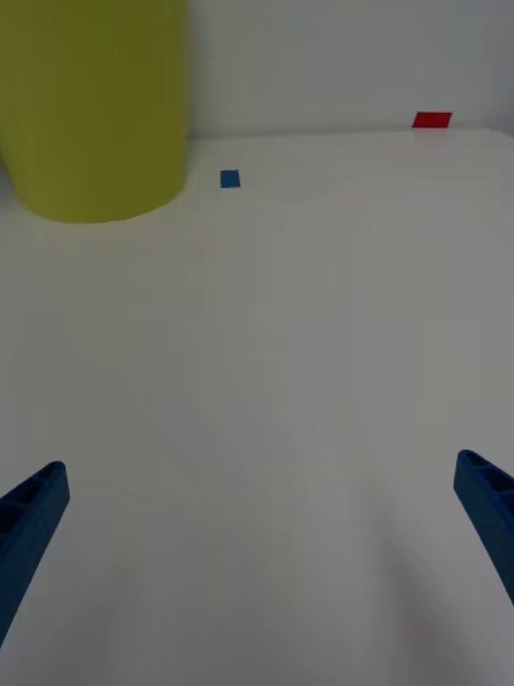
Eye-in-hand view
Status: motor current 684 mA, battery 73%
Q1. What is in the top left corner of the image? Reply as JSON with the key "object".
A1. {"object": "large yellow-green rounded container"}

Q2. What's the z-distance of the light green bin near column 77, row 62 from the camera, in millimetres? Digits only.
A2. 354

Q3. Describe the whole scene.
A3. A mostly bare white surface is seen from just above, with a pale wall behind it. A big yellow-green rounded object stands at the upper left, with a small blue square beside it and a red patch farther right. Two dark blue gripper fingers reach in from the left and right sides.

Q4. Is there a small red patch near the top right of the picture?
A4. Yes, there is.

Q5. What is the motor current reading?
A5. 684 mA

